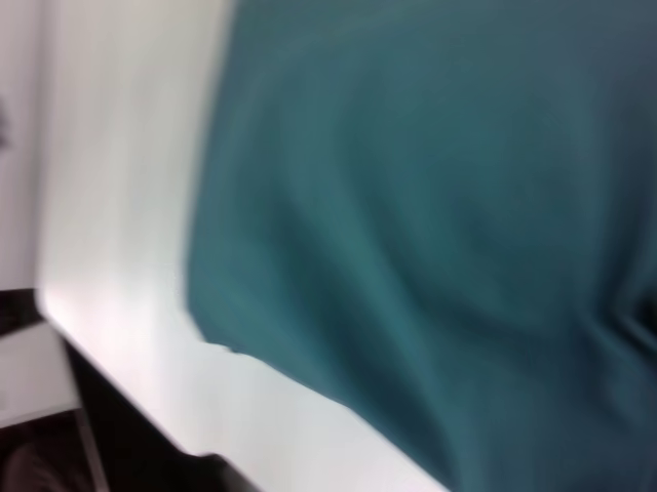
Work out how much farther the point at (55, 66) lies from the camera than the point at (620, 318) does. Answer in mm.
455 mm.
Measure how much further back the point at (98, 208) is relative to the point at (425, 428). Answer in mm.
302 mm.
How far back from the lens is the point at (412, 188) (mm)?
275 mm.
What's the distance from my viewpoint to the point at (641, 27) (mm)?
202 mm.
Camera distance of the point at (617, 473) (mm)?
211 mm.
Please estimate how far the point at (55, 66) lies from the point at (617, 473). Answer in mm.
656 mm.
